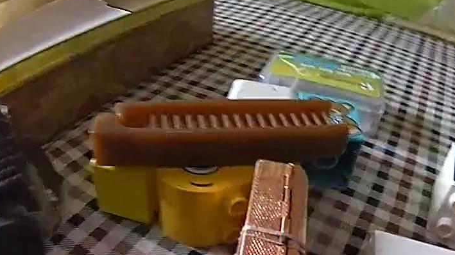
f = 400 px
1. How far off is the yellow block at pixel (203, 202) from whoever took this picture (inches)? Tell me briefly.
The yellow block at pixel (203, 202) sits 5.6 in from the camera.
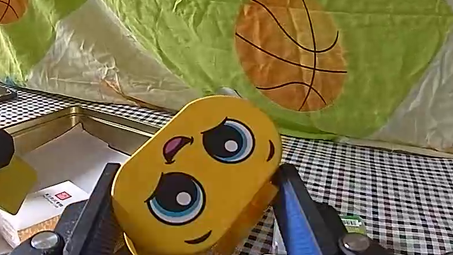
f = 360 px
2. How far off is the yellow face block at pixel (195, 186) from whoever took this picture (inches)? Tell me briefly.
The yellow face block at pixel (195, 186) sits 4.0 in from the camera.
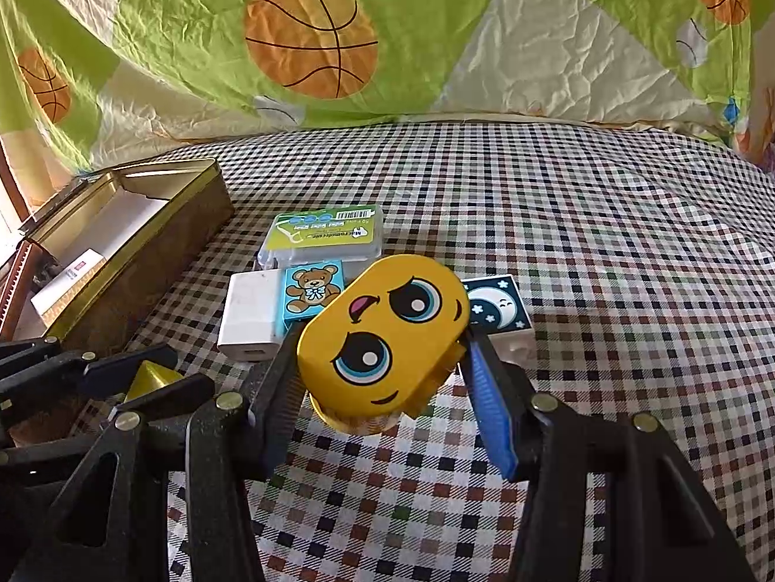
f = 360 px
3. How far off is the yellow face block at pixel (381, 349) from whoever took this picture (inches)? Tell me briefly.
The yellow face block at pixel (381, 349) sits 4.0 in from the camera.
